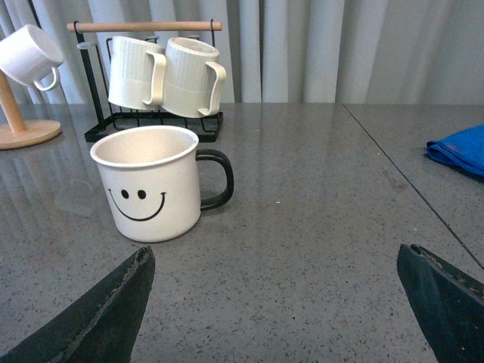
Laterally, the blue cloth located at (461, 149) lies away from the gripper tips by 0.294 meters to the right.
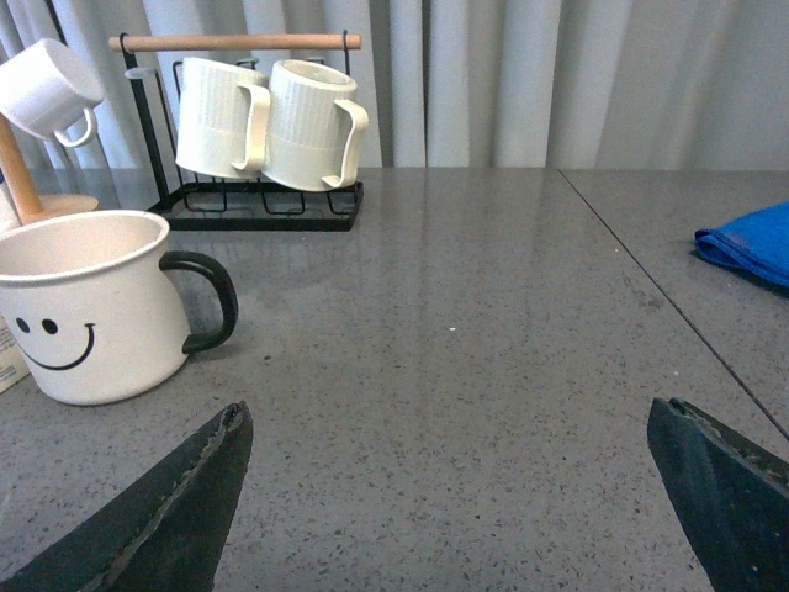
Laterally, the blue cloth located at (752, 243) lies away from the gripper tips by 0.294 meters to the right.
